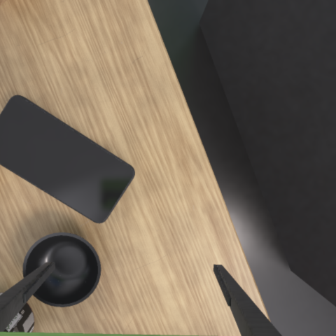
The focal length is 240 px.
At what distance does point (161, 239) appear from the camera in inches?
10.53

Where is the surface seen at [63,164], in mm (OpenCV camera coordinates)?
(-110, -3, 244)

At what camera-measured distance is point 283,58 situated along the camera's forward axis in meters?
0.623

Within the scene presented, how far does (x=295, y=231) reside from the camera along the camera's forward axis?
92.7cm

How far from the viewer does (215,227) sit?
0.895 ft

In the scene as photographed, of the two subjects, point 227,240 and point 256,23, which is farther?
point 256,23

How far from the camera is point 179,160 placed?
0.867ft

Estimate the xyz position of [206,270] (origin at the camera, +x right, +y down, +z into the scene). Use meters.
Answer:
(0.044, 0.118, 0.275)

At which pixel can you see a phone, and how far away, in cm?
[57, 159], 24.3 cm

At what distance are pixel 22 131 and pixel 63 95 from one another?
5.6cm

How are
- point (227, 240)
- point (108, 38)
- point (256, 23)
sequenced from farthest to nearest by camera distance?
point (256, 23) → point (227, 240) → point (108, 38)

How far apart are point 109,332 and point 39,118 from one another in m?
0.251

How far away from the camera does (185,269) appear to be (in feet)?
0.893

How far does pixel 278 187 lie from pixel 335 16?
0.593 m

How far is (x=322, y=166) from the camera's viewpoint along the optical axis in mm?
646

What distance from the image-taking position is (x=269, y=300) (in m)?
1.122

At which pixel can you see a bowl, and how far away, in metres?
(69, 271), 0.255 metres

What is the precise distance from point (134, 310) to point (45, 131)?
0.728 feet
